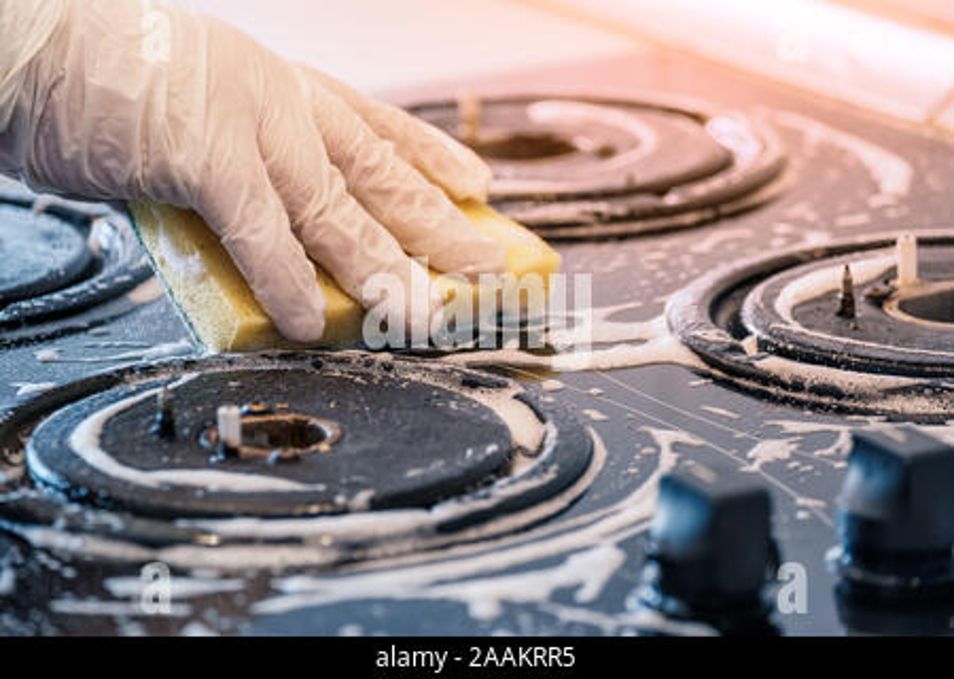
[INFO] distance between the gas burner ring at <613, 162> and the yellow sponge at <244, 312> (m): 0.208
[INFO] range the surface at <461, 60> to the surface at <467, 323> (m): 0.372
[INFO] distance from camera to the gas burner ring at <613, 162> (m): 0.787
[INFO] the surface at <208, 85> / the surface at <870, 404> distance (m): 0.194
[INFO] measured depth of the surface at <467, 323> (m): 0.642
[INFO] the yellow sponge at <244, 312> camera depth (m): 0.618
